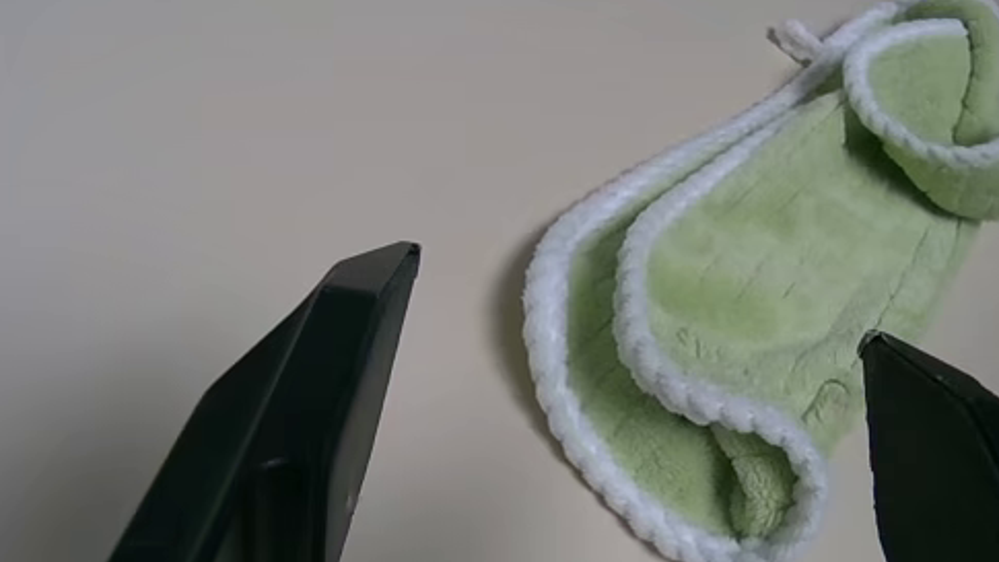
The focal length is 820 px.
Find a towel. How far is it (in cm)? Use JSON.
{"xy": [705, 295], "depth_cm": 25.3}
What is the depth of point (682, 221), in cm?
26.0
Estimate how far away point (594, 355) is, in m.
0.23
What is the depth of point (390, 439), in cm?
20.3
